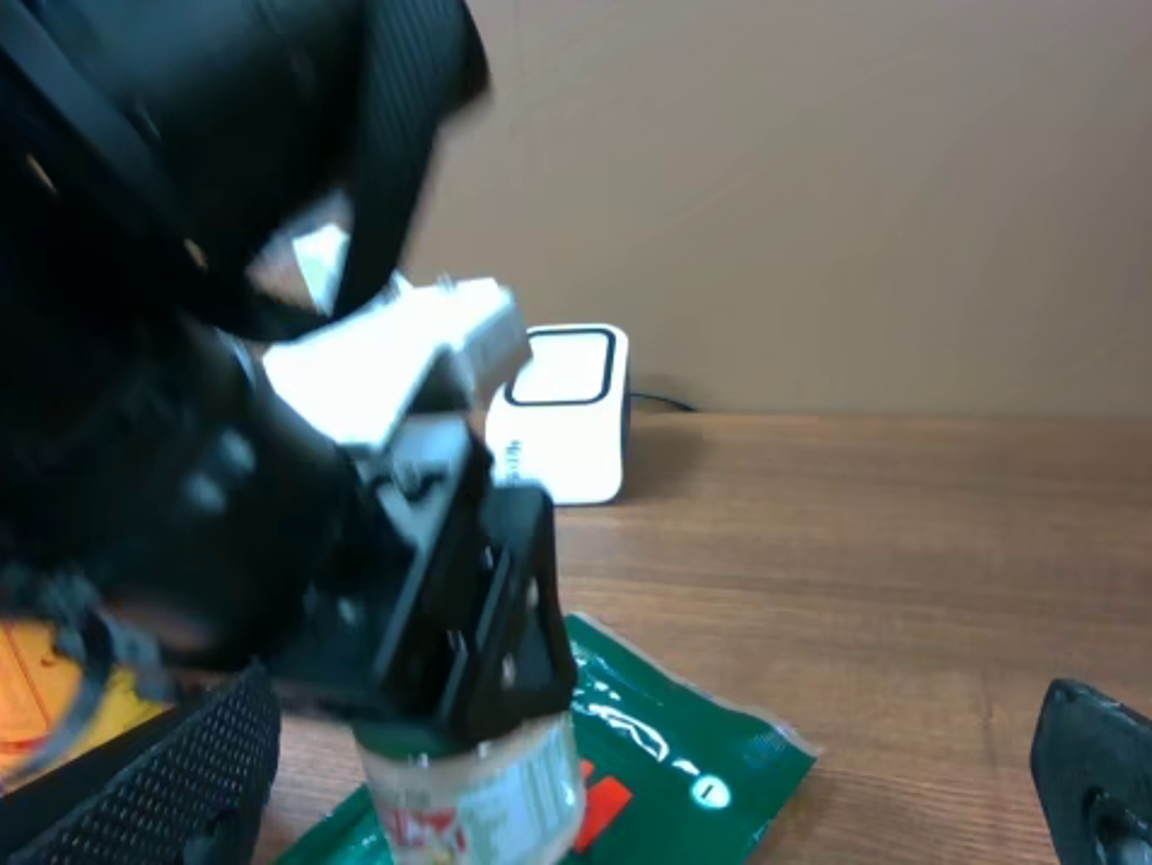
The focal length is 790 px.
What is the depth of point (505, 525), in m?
0.19
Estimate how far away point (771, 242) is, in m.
0.58
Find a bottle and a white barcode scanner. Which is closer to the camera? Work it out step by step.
Bottle: pixel (18, 682), depth: about 25.0 cm
White barcode scanner: pixel (559, 414), depth: about 50.9 cm
Depths: 25.0 < 50.9
Closer: bottle
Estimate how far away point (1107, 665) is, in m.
0.35
